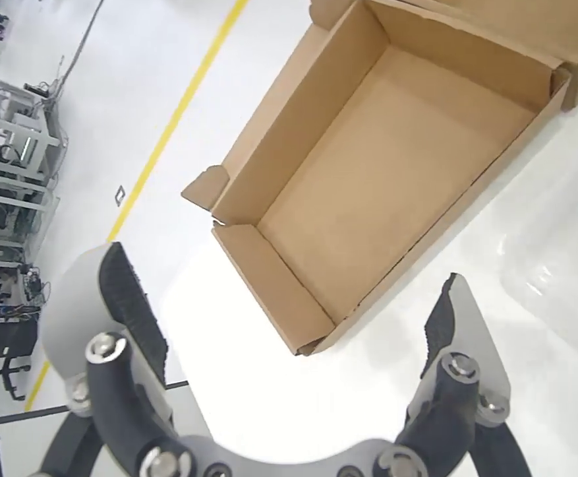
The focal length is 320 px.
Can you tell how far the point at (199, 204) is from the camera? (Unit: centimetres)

It's 44.7 centimeters away.

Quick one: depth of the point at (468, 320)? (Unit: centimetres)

About 9.5 centimeters.

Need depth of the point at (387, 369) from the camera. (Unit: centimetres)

About 31.7 centimeters from the camera.

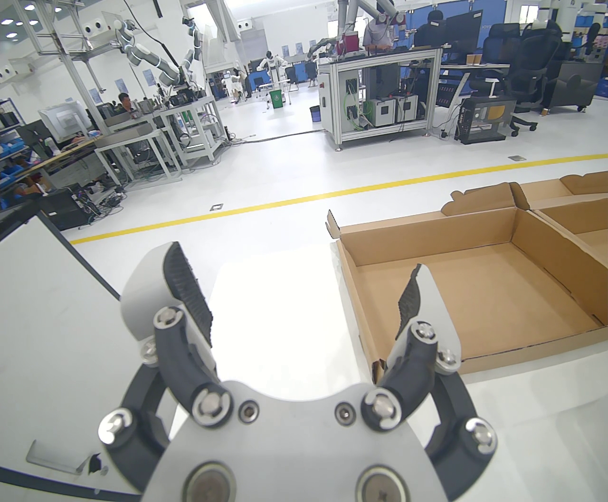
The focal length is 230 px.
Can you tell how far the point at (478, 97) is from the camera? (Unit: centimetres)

It's 226.1 centimeters away.

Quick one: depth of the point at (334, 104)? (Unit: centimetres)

About 261.1 centimeters.

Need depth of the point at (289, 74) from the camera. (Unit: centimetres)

About 589.1 centimeters from the camera.

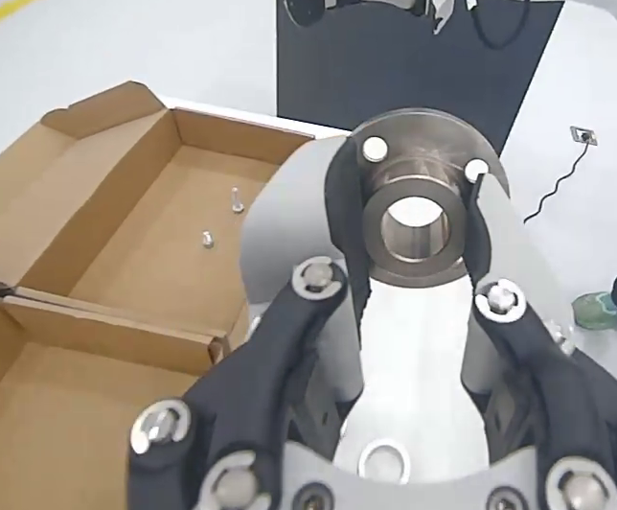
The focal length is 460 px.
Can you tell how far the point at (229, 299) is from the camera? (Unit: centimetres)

It's 57.1 centimeters away.

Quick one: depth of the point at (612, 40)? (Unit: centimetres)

About 263.5 centimeters.

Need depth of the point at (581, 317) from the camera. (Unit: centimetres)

About 128.5 centimeters from the camera.

